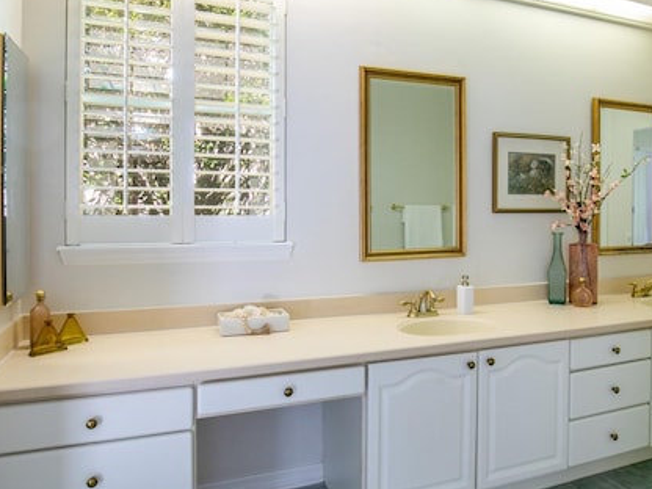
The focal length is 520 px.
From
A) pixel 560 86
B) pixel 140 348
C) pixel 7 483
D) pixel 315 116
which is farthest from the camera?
pixel 560 86

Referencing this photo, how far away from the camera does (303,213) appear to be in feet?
7.87

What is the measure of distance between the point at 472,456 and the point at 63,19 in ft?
7.69

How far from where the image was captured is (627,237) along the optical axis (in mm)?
3017

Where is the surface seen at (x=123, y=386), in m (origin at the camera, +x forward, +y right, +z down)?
(1.67, -0.60, 0.43)

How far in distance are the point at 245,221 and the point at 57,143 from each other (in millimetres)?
754

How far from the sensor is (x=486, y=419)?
2068 mm

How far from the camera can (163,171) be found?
222cm

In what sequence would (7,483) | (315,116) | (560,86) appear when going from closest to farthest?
(7,483)
(315,116)
(560,86)

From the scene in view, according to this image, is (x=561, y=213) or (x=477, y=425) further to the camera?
(x=561, y=213)

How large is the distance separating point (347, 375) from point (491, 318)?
0.88m

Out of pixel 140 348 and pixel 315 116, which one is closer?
pixel 140 348

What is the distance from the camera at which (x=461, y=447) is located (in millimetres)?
2044

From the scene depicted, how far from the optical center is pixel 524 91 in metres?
2.76

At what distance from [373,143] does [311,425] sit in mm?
1361

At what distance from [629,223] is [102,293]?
2.90 meters

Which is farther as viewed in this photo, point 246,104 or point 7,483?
point 246,104

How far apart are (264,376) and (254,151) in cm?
101

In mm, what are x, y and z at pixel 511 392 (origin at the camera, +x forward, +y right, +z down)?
(2092, 776, 618)

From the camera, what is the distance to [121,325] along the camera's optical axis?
2.21 m

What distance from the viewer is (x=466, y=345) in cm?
201

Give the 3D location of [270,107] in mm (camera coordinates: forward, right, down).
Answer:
(2322, -235, -603)

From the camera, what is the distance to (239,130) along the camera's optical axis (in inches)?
90.0
